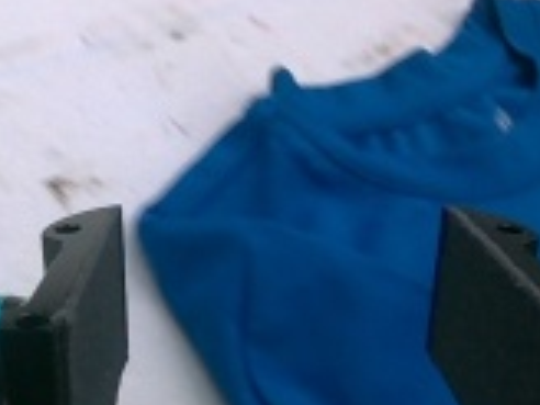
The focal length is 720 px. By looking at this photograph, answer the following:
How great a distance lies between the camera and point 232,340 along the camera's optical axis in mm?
147

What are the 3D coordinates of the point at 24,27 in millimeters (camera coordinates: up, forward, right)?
(49, 201, -70)

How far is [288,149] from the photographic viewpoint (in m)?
0.191

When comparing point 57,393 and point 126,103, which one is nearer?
point 57,393

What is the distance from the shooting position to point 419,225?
0.644ft

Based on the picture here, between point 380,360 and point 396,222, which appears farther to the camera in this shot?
point 396,222

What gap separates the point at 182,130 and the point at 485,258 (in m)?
0.115

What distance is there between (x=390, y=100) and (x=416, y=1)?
79mm

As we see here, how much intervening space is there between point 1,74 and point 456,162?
0.132m

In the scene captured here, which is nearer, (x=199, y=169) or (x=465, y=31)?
(x=199, y=169)

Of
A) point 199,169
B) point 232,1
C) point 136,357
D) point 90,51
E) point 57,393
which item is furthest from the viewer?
point 232,1

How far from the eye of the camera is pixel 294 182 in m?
0.188

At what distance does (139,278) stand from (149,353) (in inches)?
0.76

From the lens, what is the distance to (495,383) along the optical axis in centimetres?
9.2

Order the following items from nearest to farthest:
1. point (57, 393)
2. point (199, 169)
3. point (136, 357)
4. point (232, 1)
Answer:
1. point (57, 393)
2. point (136, 357)
3. point (199, 169)
4. point (232, 1)

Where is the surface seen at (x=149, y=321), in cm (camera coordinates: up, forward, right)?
(-2.6, 15.1, -2.6)

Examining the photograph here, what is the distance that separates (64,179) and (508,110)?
0.153m

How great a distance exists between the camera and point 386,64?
0.827ft

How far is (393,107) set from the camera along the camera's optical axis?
0.746 feet

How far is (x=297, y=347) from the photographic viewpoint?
153mm

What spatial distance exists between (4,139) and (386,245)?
0.325 ft

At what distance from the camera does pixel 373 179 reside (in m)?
0.200

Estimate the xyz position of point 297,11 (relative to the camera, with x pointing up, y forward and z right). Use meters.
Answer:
(0.066, 0.256, 0.009)
